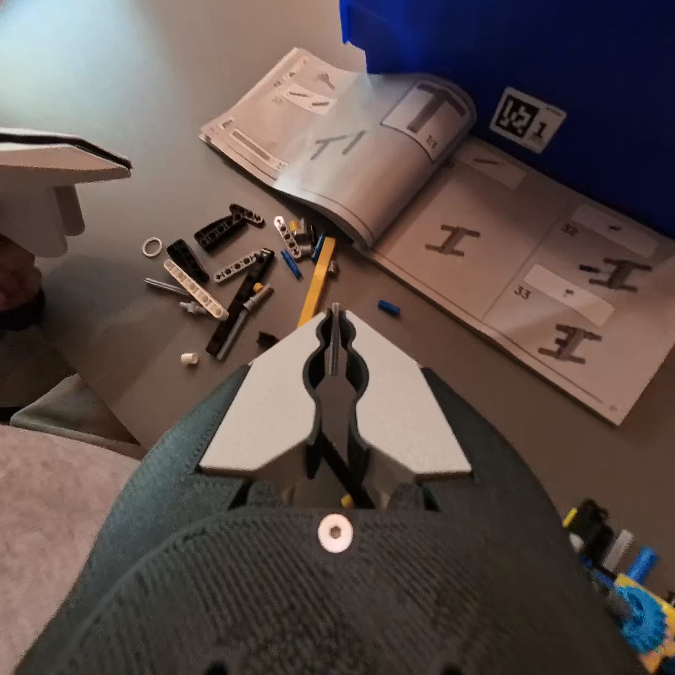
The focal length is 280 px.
The camera sees the spot at pixel (59, 274) at a depth of 9 in.
The distance between the lens and the spot at pixel (341, 355) is 8 in.
The camera depth at the spot at pixel (387, 250) is 8 in.
Seen from the camera, the spot at pixel (174, 81) lies at a depth of 11 in.
The spot at pixel (2, 494) is at a depth of 6 in.
The direct distance between the spot at pixel (669, 135) and the spot at pixel (59, 274) works out to 16 in.
The z-distance from the camera to the spot at pixel (669, 135) is 6 in.
